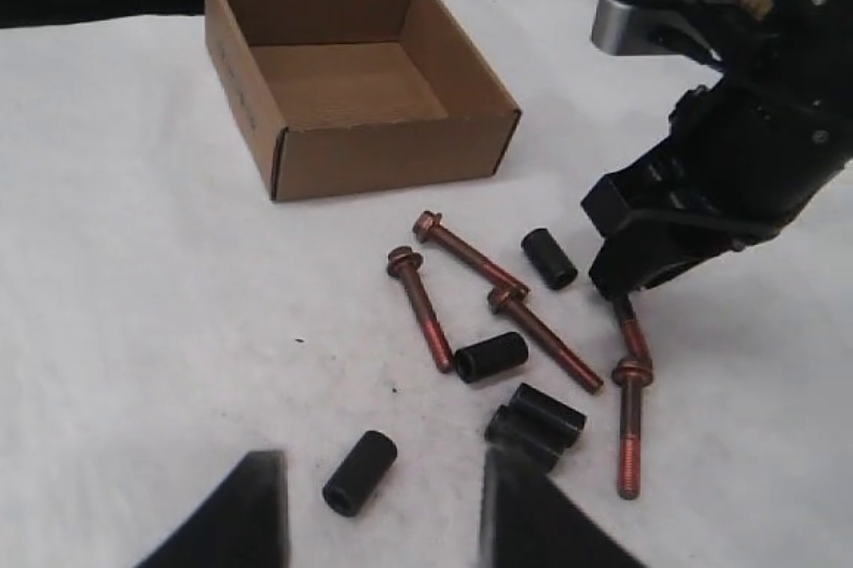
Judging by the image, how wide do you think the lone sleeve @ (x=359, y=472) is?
1.8 cm
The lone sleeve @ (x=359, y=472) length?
3.8 cm
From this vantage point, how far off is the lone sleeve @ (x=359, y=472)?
30.1 cm
